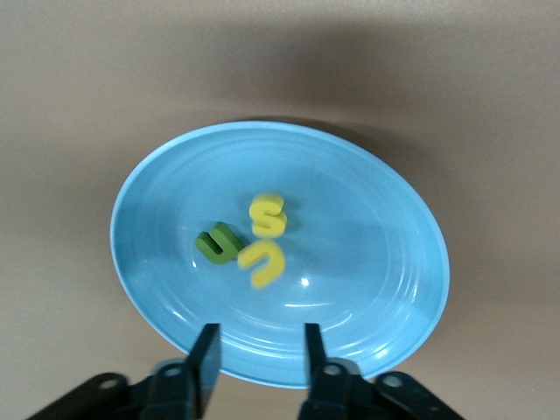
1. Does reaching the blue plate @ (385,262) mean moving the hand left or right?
Right
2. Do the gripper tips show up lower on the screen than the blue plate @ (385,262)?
Yes
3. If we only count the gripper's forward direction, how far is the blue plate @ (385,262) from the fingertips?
3.8 centimetres
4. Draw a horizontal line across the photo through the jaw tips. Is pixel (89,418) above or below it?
Below
